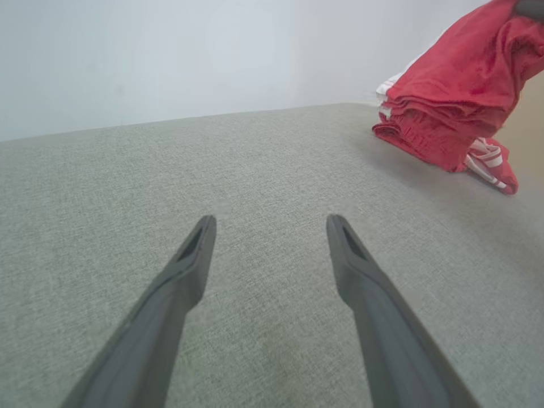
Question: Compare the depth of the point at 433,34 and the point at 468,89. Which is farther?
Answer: The point at 433,34 lies farther out.

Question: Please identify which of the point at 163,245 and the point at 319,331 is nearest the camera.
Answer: The point at 319,331 sits closer.

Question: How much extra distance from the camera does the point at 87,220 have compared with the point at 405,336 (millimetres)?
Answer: Looks like 115 millimeters.

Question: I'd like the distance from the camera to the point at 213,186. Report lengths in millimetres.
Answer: Its depth is about 232 millimeters.

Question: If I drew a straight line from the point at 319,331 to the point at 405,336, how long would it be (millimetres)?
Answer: ~95 millimeters

